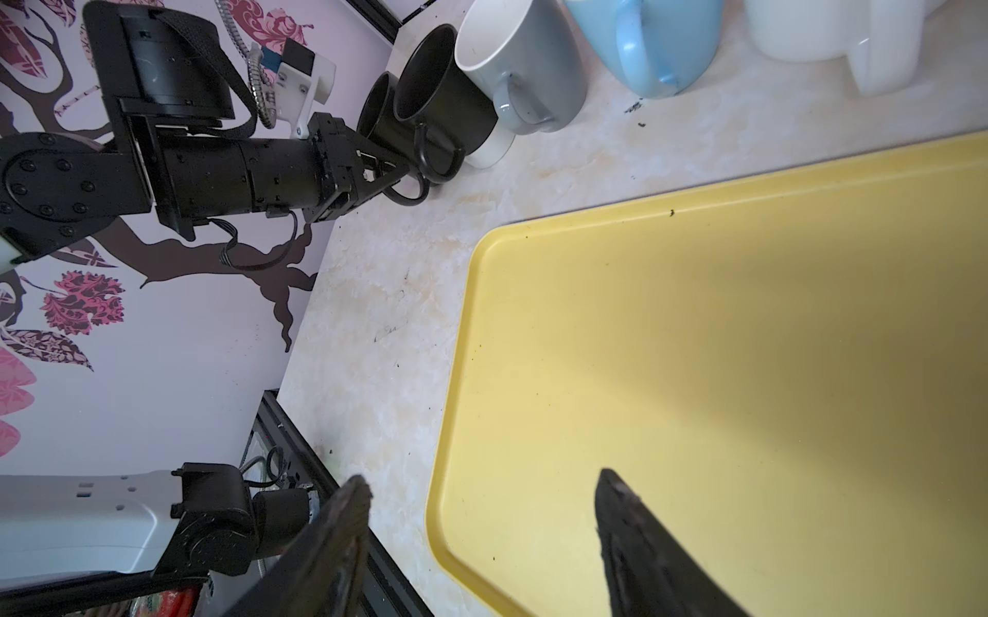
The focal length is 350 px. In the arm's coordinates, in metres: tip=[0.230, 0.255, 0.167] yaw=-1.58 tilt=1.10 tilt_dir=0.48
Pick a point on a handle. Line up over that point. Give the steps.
Handle: at (883, 58)
Spot straight below the gripper: (665, 484)
Gap right in the picture: about 0.138 m
Gap up in the picture: about 0.164 m
Picture right, in the arm's axes = (cos(yaw), sin(yaw)) = (cos(-1.58), sin(-1.58)) = (-0.009, -1.000)
Picture up, in the arm's axes = (-sin(yaw), cos(yaw)) = (1.000, -0.009)
Move = gap right * picture right + gap up * picture up = 0.138 * (-0.009, -1.000) + 0.164 * (1.000, -0.009) = (0.163, -0.139) m
Target = tip + move = (0.230, 0.255) + (0.163, -0.139) = (0.393, 0.116) m
Length of the move = sqrt(0.163^2 + (-0.139)^2) = 0.214 m
Lined up before moving (within 0.02 m)? 0.214 >= 0.02, so no
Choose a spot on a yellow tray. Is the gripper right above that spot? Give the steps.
Yellow tray: at (742, 348)
Spot straight below the gripper: (665, 484)
Gap right in the picture: about 0.053 m
Gap up in the picture: about 0.063 m
Picture right, in the arm's axes = (cos(yaw), sin(yaw)) = (cos(-1.58), sin(-1.58)) = (-0.009, -1.000)
Picture up, in the arm's axes = (-sin(yaw), cos(yaw)) = (1.000, -0.009)
Move = gap right * picture right + gap up * picture up = 0.053 * (-0.009, -1.000) + 0.063 * (1.000, -0.009) = (0.063, -0.054) m
Target = tip + move = (0.230, 0.255) + (0.063, -0.054) = (0.293, 0.201) m
Length of the move = sqrt(0.063^2 + (-0.054)^2) = 0.083 m
Lined up (within 0.02 m)? 0.083 >= 0.02, so no
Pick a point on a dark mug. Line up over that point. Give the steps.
Dark mug: at (392, 133)
Spot straight below the gripper: (665, 484)
Gap right in the picture: about -0.169 m
Gap up in the picture: about 0.295 m
Picture right, in the arm's axes = (cos(yaw), sin(yaw)) = (cos(-1.58), sin(-1.58)) = (-0.009, -1.000)
Picture up, in the arm's axes = (-sin(yaw), cos(yaw)) = (1.000, -0.009)
Move = gap right * picture right + gap up * picture up = -0.169 * (-0.009, -1.000) + 0.295 * (1.000, -0.009) = (0.297, 0.166) m
Target = tip + move = (0.230, 0.255) + (0.297, 0.166) = (0.527, 0.421) m
Length of the move = sqrt(0.297^2 + 0.166^2) = 0.340 m
Lined up before moving (within 0.02 m)? 0.340 >= 0.02, so no
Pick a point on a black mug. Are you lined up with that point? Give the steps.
Black mug: at (440, 101)
Spot straight below the gripper: (665, 484)
Gap right in the picture: about -0.095 m
Gap up in the picture: about 0.276 m
Picture right, in the arm's axes = (cos(yaw), sin(yaw)) = (cos(-1.58), sin(-1.58)) = (-0.009, -1.000)
Picture up, in the arm's axes = (-sin(yaw), cos(yaw)) = (1.000, -0.009)
Move = gap right * picture right + gap up * picture up = -0.095 * (-0.009, -1.000) + 0.276 * (1.000, -0.009) = (0.277, 0.093) m
Target = tip + move = (0.230, 0.255) + (0.277, 0.093) = (0.507, 0.348) m
Length of the move = sqrt(0.277^2 + 0.093^2) = 0.292 m
Lined up (within 0.02 m)? 0.292 >= 0.02, so no
